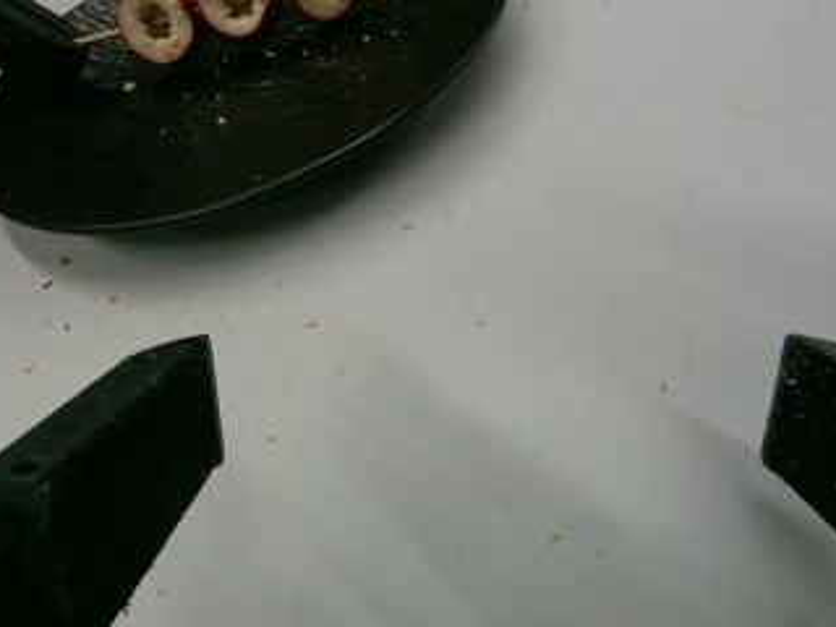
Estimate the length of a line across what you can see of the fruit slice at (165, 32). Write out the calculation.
Real size ≈ 2.7 cm
Edge pixels: (121, 32), (194, 32)
Size in pixels = 194 − 121 = 73 px
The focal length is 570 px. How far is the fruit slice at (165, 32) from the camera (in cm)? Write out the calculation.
Depth = focal length × real size ÷ size in pixels = 570 × 2.7 ÷ 73 = 21.1 cm
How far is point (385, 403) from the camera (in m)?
0.13
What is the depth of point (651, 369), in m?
0.12
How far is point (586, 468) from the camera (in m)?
0.11
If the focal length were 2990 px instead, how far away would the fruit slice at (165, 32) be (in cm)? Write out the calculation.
Depth = focal length × real size ÷ size in pixels = 2990 × 2.7 ÷ 73 = 110.6 cm
